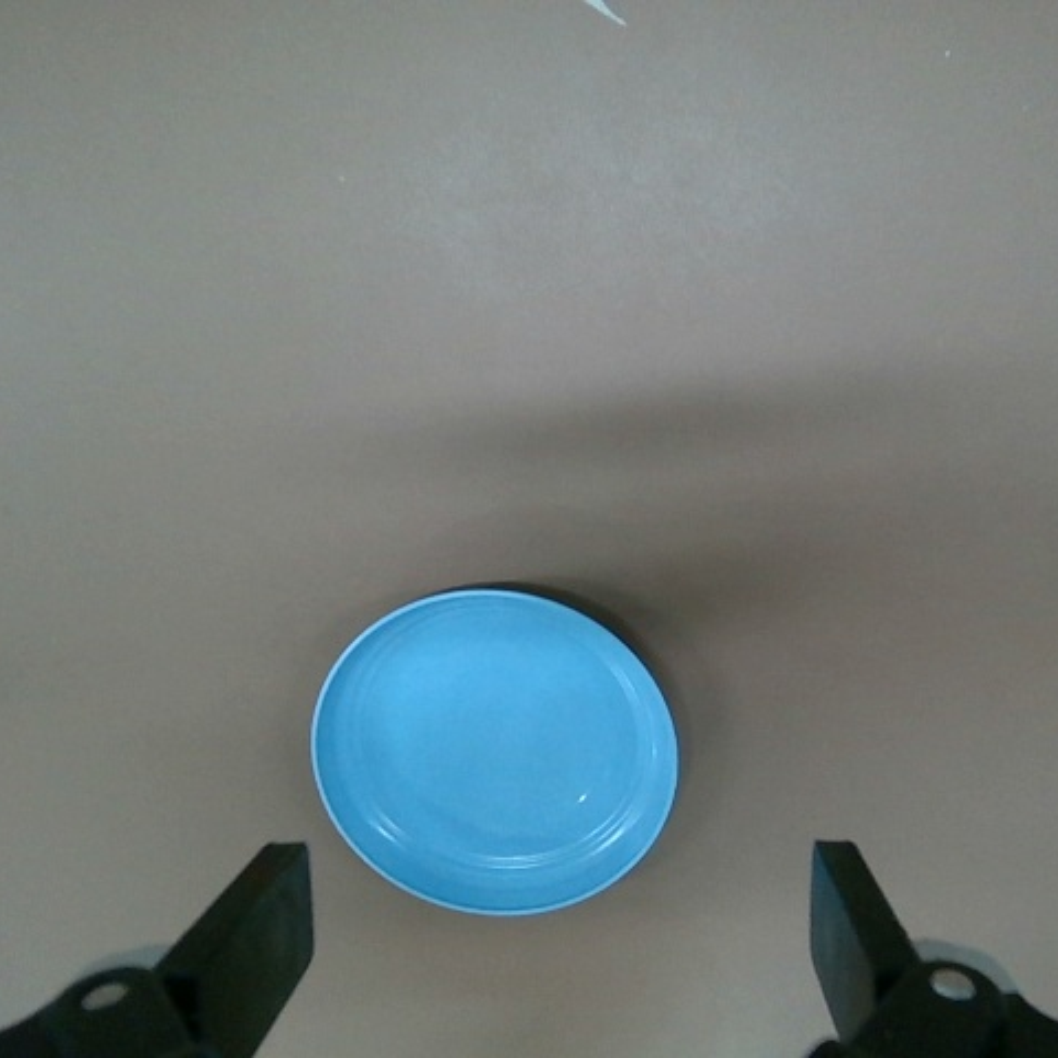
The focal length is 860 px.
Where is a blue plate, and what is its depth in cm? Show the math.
Pixel: (494, 750)
Edges: (311, 751), (675, 751)
Size in the image = 675 - 311 = 364 px
Real size ≈ 19.6 cm
Distance = focal length * real size / size in the image = 860 * 19.6 / 364 = 46.3 cm
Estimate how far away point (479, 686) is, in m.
0.469
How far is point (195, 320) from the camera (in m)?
0.420
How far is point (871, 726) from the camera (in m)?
0.476
